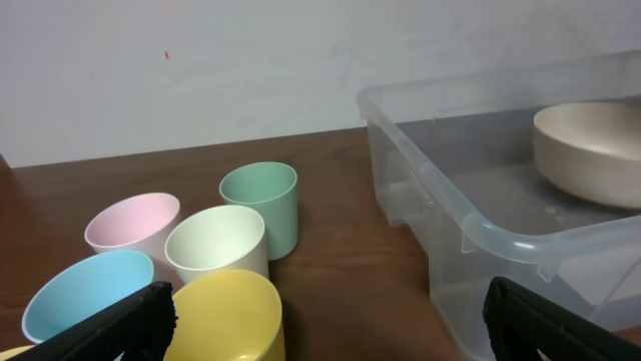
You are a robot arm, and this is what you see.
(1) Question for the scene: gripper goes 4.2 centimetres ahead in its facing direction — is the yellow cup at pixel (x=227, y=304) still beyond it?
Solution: yes
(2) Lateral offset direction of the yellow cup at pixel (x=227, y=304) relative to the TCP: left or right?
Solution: Left for the yellow cup at pixel (x=227, y=304).
